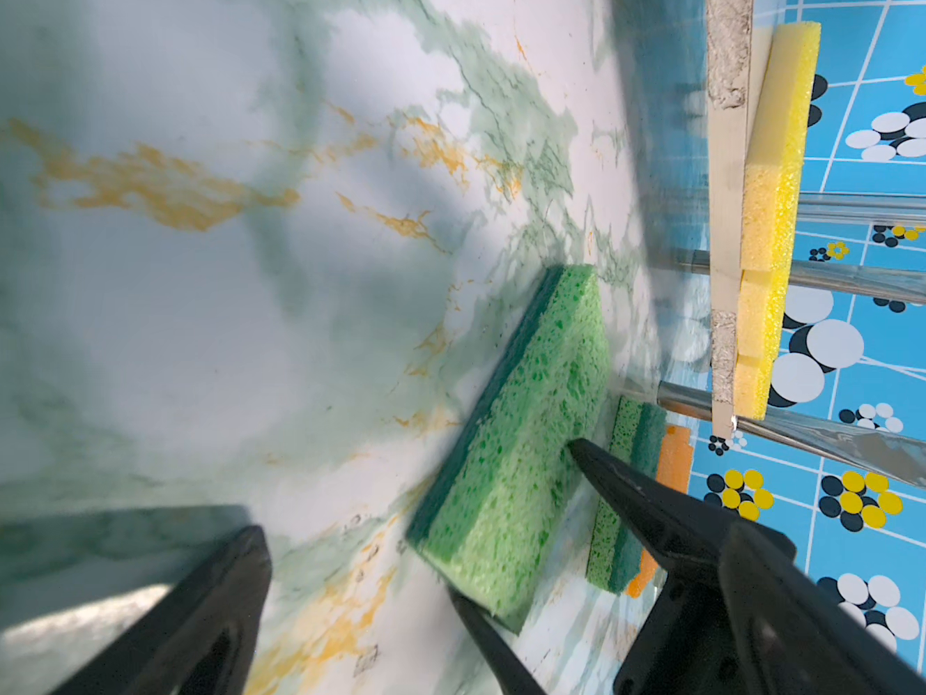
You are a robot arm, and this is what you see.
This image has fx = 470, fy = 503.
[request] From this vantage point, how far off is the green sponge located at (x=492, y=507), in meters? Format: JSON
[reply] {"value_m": 0.148}
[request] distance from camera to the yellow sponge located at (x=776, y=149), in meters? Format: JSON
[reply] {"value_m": 0.210}
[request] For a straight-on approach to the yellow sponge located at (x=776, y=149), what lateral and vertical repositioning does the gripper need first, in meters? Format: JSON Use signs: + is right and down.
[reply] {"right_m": 0.130, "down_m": -0.042}
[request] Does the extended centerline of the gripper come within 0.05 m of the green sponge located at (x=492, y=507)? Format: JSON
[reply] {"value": true}
